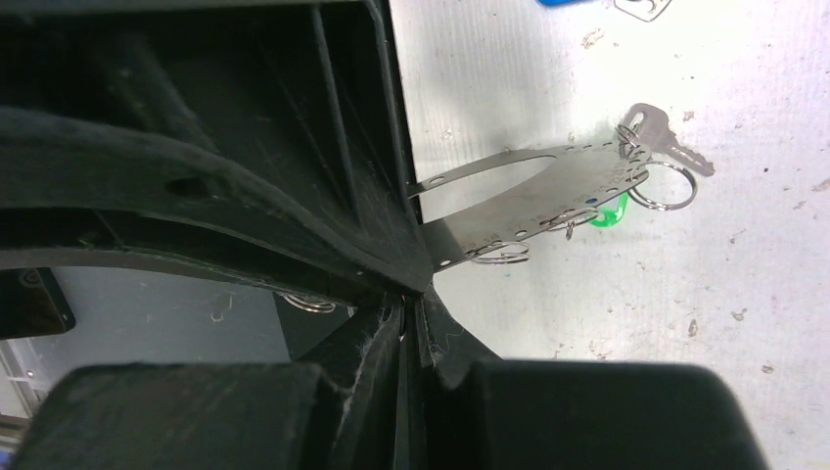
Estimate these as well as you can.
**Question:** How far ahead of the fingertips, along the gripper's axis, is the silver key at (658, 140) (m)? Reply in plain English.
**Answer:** The remaining forward travel before the fingers are even with the silver key at (658, 140) is 0.099 meters.

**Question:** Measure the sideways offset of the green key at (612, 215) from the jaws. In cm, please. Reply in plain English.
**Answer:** In the left-right direction, the green key at (612, 215) is displaced from the claw by 11.8 centimeters to the right.

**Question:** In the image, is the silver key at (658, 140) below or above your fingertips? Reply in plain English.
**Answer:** In the image, the silver key at (658, 140) is above the fingertips.

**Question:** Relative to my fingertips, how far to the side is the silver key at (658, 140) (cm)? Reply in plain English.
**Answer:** The lateral offset of the silver key at (658, 140) from the gripper fingertips is 13.3 centimeters to the right.

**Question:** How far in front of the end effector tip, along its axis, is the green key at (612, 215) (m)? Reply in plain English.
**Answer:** Along the gripper's pointing direction, the green key at (612, 215) lies ahead of the fingertips by 0.082 meters.

